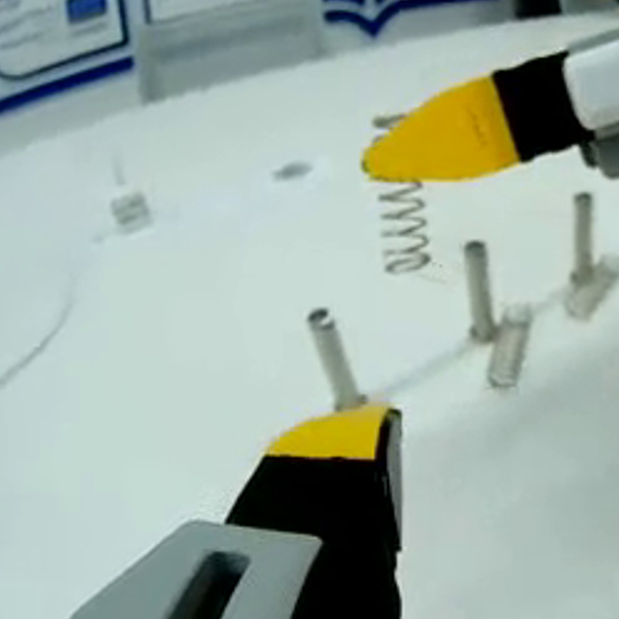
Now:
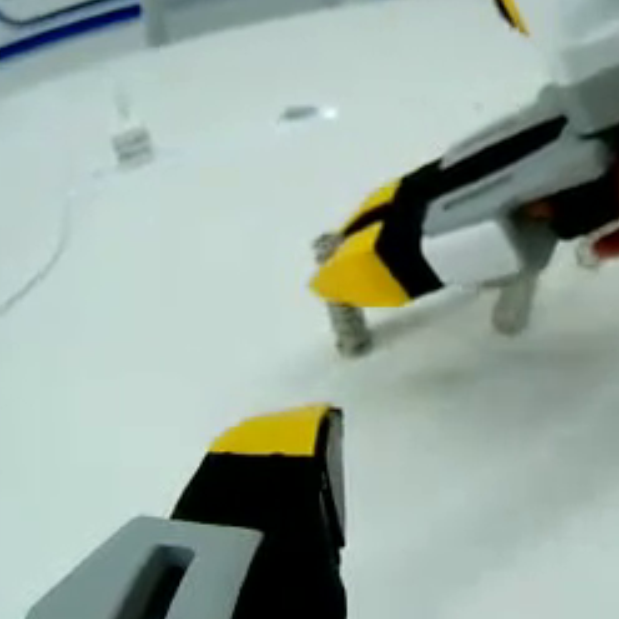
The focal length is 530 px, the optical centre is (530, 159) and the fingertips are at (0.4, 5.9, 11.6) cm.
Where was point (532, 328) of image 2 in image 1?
[526, 380]
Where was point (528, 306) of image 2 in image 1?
[520, 360]
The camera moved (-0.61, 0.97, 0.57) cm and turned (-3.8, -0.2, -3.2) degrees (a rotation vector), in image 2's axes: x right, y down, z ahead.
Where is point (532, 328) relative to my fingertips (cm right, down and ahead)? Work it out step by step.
Match in image 1: (526, 380)
Lens distortion: too large to triangulate
Depth by eye ≈ 24.6 cm
Right of the camera ≈ 0.1 cm
Down from the camera ≈ 8.1 cm
From the fingertips = (right, down, depth) − fingertips = (0.1, 8.1, 24.6) − (0.4, 5.9, 11.6) = (-0.3, 2.2, 13.0) cm
Would the fingertips close on that exact spot? no
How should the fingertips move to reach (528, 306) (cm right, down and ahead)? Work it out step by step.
Match in image 1: (520, 360)
Lens distortion: too large to triangulate
Depth by eye ≈ 25.7 cm
Right of the camera ≈ -0.1 cm
Down from the camera ≈ 7.3 cm
From the fingertips = (right, down, depth) − fingertips = (-0.1, 7.3, 25.7) − (0.4, 5.9, 11.6) = (-0.5, 1.4, 14.1) cm
Would the fingertips close on that exact spot? no
